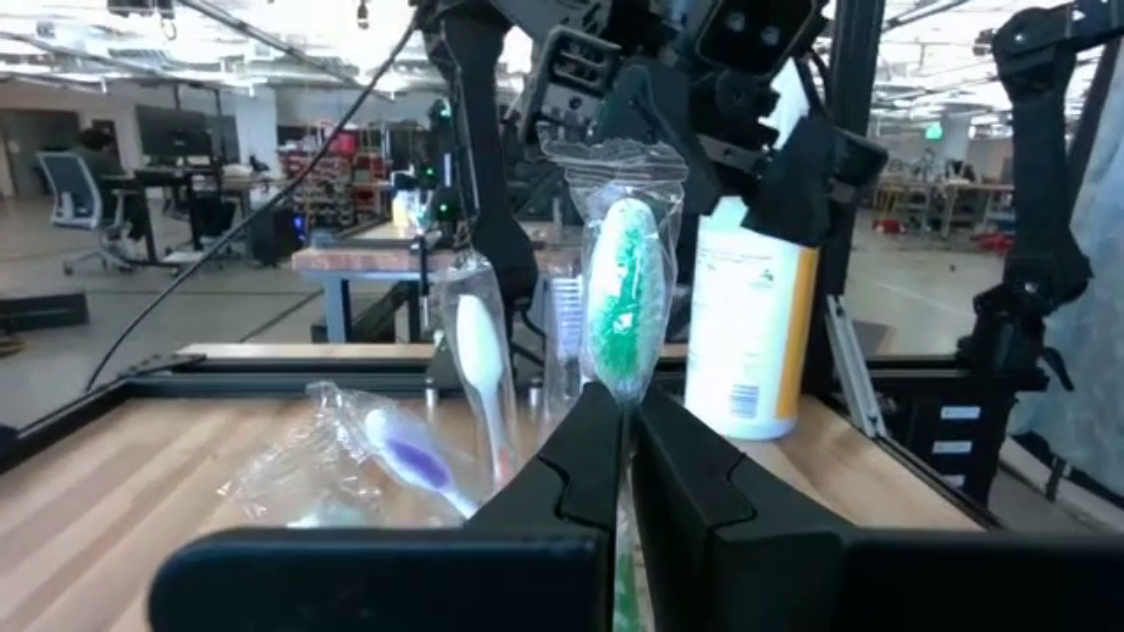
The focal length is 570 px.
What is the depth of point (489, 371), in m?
0.193
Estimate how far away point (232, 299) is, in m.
4.074
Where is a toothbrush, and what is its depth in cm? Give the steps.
Location: (626, 290)
Endpoints: (586, 296), (665, 301)
Size in the image = √((665 − 586)² + (301 − 296)²) = 79 px
Physical size ≈ 1.5 cm
Depth = focal length × physical size / size in the image = 570 × 1.5 / 79 = 10.8 cm
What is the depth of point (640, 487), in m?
0.088
